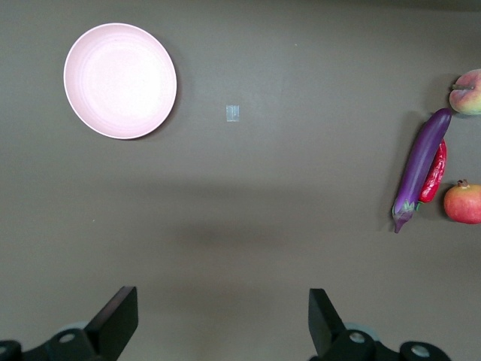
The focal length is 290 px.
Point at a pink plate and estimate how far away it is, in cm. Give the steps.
Position in the image: (119, 71)
Edge pixels: (120, 23), (120, 138)
Size in the image = 138 - 23 = 115 px
Physical size ≈ 19.8 cm
Depth = focal length * physical size / size in the image = 290 * 19.8 / 115 = 49.9 cm
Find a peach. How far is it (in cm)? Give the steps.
Position in the image: (464, 97)
Edge pixels: (464, 74), (464, 113)
Size in the image = 113 - 74 = 39 px
Physical size ≈ 7.2 cm
Depth = focal length * physical size / size in the image = 290 * 7.2 / 39 = 53.5 cm
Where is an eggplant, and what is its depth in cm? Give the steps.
Position in the image: (430, 137)
Edge pixels: (394, 227), (441, 108)
Size in the image = sqrt((441 - 394)^2 + (227 - 108)^2) = 128 px
Physical size ≈ 24.1 cm
Depth = focal length * physical size / size in the image = 290 * 24.1 / 128 = 54.6 cm
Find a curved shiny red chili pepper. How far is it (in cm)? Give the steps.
Position in the image: (437, 172)
Edge pixels: (424, 202), (446, 145)
Size in the image = sqrt((446 - 424)^2 + (202 - 145)^2) = 61 px
Physical size ≈ 11.8 cm
Depth = focal length * physical size / size in the image = 290 * 11.8 / 61 = 56.1 cm
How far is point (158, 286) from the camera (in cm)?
61.3
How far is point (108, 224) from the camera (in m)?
0.585
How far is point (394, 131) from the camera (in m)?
0.572
